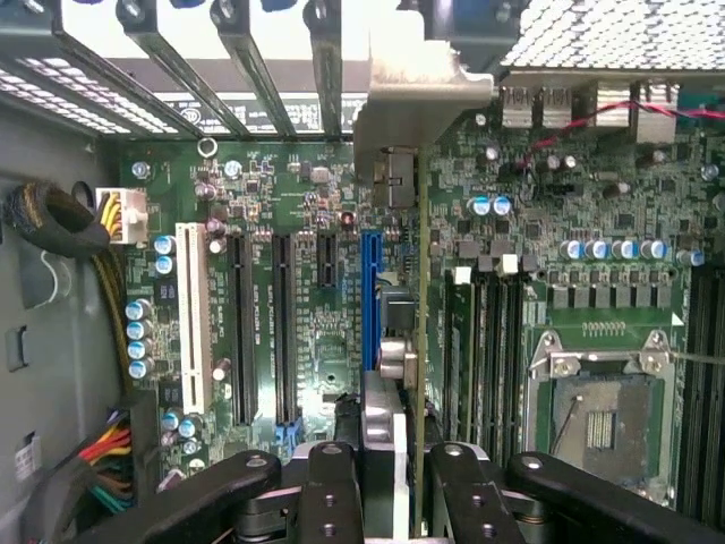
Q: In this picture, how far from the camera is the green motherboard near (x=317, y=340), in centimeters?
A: 21.4 cm
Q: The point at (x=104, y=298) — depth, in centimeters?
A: 20.2 cm
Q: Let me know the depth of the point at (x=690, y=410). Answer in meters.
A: 0.224 m
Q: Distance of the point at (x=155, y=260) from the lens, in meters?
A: 0.207 m
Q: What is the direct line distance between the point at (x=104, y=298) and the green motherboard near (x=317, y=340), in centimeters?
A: 9.9 cm
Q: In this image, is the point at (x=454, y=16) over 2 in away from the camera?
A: yes
